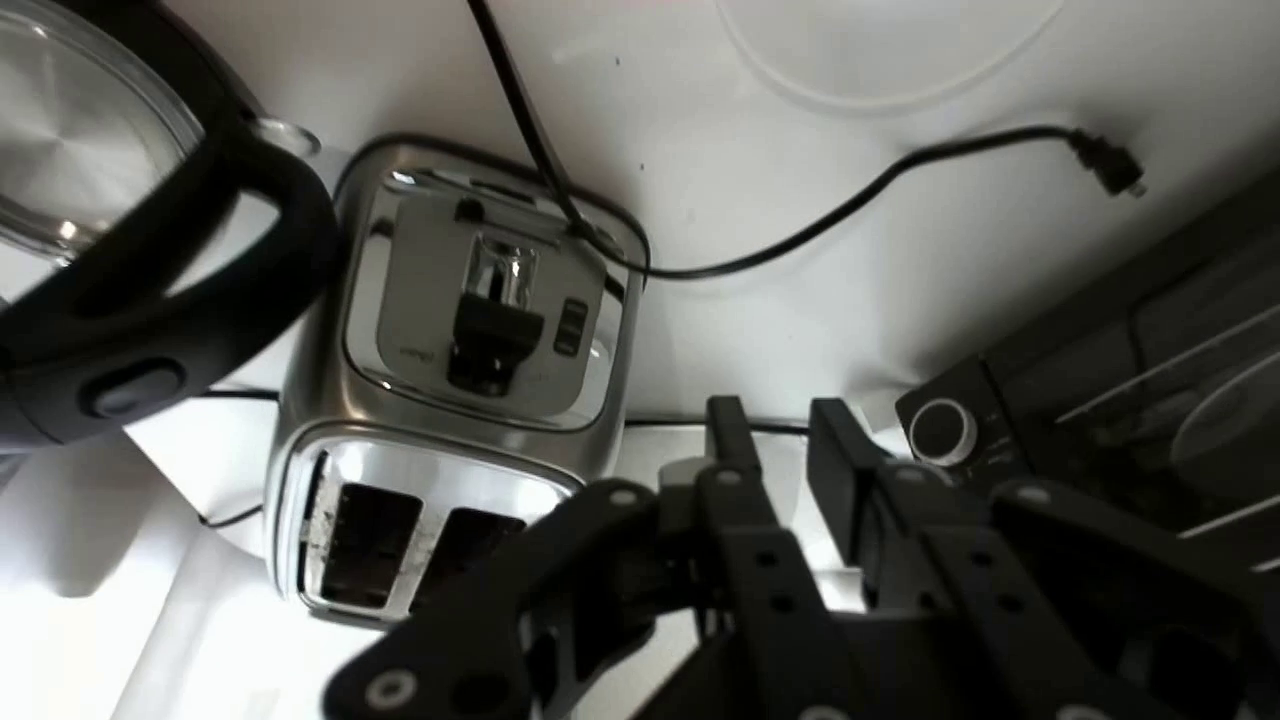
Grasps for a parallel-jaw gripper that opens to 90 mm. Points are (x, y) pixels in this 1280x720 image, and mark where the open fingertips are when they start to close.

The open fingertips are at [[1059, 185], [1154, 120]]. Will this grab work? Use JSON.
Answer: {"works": true}

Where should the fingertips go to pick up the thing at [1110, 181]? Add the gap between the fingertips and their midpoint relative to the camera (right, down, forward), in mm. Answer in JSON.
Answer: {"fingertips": [[1065, 175], [1138, 122]], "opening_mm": 40, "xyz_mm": [244, -114, 392]}

